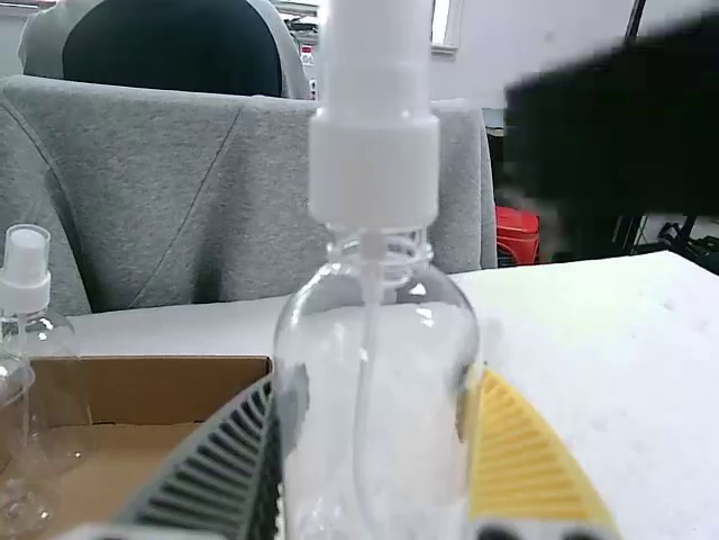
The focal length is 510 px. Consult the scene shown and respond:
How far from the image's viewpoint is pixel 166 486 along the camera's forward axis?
0.272ft

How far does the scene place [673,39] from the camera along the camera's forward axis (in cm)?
7.5

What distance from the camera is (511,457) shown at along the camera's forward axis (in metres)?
0.093

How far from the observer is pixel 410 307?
9.4 cm

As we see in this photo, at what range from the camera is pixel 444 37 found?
2191mm

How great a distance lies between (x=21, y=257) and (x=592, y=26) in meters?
2.744

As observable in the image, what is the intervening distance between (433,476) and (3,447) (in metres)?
0.264

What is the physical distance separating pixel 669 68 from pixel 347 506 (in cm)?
9.4

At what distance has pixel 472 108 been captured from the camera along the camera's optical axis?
1.787ft

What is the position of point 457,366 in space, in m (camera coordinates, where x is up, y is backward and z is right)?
(-0.019, -0.098, 0.019)

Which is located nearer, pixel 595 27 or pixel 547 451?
pixel 547 451

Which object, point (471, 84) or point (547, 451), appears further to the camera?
point (471, 84)

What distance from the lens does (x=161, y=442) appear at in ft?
1.033

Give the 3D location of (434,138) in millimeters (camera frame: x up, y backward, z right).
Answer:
(23, -90, 13)

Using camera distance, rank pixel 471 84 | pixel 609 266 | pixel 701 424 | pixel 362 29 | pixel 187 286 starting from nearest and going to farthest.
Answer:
pixel 362 29 → pixel 701 424 → pixel 187 286 → pixel 609 266 → pixel 471 84

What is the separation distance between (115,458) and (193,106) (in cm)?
27.7

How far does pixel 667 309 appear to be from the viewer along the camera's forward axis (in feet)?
1.789

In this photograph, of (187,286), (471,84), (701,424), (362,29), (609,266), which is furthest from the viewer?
(471,84)

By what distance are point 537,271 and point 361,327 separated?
564 mm

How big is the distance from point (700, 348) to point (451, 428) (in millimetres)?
484

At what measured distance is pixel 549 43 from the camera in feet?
7.738

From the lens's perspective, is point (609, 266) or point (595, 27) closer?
point (609, 266)

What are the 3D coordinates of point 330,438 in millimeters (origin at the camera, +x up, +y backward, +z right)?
(-32, -97, -6)
